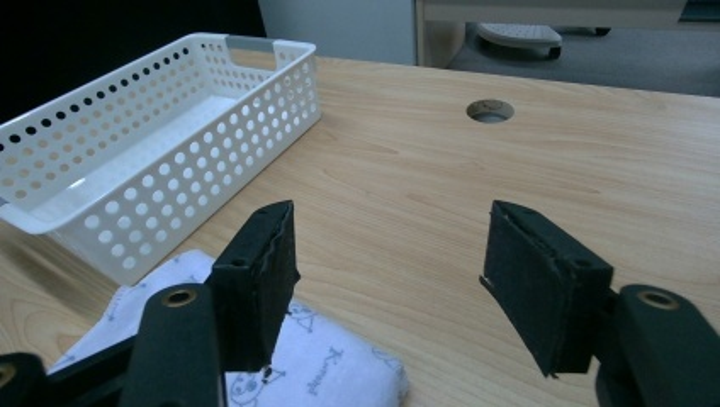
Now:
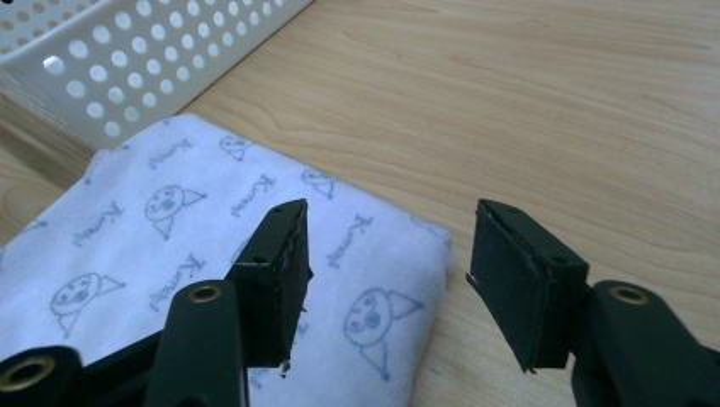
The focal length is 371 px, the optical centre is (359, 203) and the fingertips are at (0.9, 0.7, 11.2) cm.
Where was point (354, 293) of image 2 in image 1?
out of view
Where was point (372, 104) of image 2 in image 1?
[345, 237]
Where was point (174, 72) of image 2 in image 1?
[182, 211]
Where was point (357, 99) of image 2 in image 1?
[333, 232]
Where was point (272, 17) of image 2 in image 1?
[264, 157]
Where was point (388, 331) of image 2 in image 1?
out of view
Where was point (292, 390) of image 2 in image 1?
out of view
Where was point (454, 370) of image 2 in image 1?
out of view
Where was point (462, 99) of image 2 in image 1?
[417, 233]
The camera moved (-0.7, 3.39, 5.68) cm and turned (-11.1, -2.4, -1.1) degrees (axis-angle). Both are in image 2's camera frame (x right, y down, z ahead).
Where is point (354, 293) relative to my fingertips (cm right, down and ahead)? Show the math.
Same point in image 1: out of view, so can't triangulate
Depth ≈ 13.6 cm
Right of the camera = (x - centre x) * depth / focal length = (354 - 359) * 13.6 / 371 = -0.2 cm
Down from the camera = (y - centre y) * depth / focal length = (293 - 203) * 13.6 / 371 = 3.3 cm
From the fingertips = (right, down, depth) - fingertips = (-0.2, 3.3, 13.6) - (0.9, 0.7, 11.2) = (-1.1, 2.6, 2.4) cm
Between the fingers? no
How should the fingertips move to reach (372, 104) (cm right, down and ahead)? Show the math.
Same point in image 1: (345, 237)
Lens distortion: small
Corrected for the turn = (345, 237) rotated by (11.1, 2.4, 1.1) degrees = (361, 165)
Parallax in y = 165 - 104 = 61 px
Pixels from centre = 165 - 203 = -38 px
Depth = (focal length * move down - pixels from centre * move ahead) / parallax = (371 * 3.39 - (-38) * 5.68) / 61 = (1257.69 - (-215.84)) / 61 = 1473.53 / 61 = 24.2 cm
Right of the camera = (x - centre x) * depth / focal length = (372 - 359) * 24.2 / 371 = 0.8 cm
Down from the camera = (y - centre y) * depth / focal length = (104 - 203) * 24.2 / 371 = -6.5 cm
From the fingertips = (right, down, depth) - fingertips = (0.8, -6.5, 24.2) - (0.9, 0.7, 11.2) = (-0.1, -7.2, 13.0) cm
Between the fingers? no
